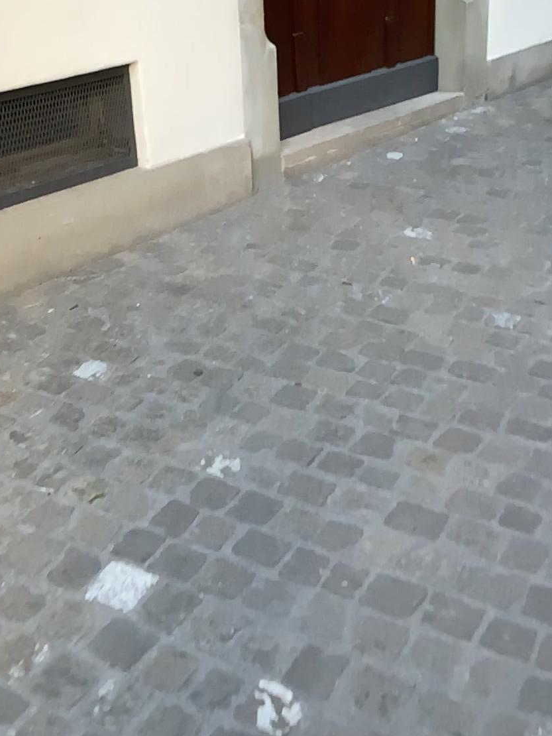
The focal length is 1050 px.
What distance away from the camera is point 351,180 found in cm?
413

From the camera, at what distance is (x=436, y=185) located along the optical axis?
4.03 m

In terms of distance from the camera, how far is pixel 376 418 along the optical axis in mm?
2520

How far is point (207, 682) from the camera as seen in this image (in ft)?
5.90

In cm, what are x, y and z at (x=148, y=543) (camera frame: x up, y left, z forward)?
(-34, 25, 212)

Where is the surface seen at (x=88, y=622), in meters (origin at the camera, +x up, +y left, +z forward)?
(-0.45, 0.34, 1.92)

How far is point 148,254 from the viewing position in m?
3.46

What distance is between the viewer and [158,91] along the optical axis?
349 centimetres

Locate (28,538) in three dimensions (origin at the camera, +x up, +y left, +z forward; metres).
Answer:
(-0.34, 0.50, 2.14)

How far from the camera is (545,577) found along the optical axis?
2.01 m

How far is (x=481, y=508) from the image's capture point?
7.23 ft

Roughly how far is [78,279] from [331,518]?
4.79 ft

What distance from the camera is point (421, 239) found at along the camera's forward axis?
3528 millimetres

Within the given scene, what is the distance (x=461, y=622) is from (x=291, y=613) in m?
0.30

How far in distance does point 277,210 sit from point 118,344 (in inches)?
45.3
